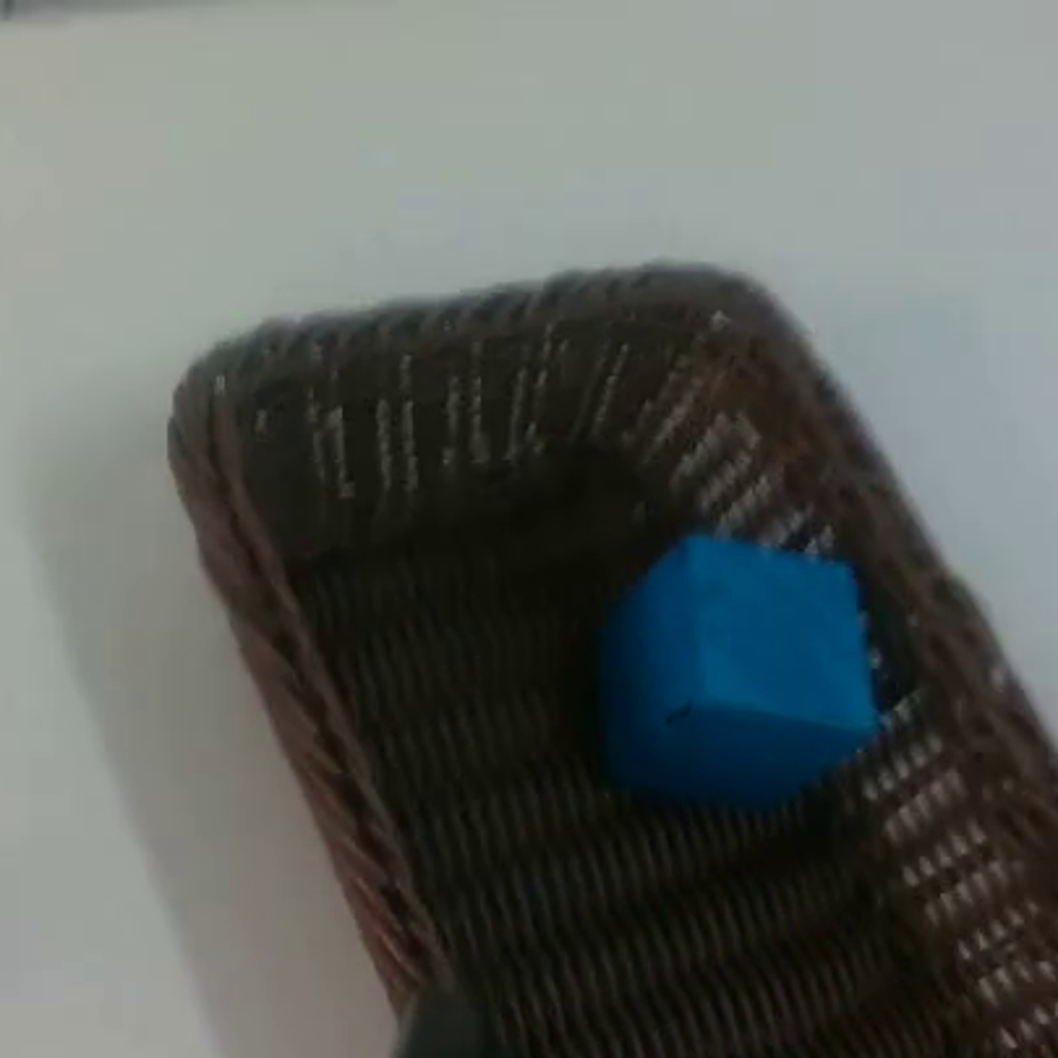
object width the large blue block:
71 mm.
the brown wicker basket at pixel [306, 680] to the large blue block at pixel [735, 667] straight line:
111 mm.
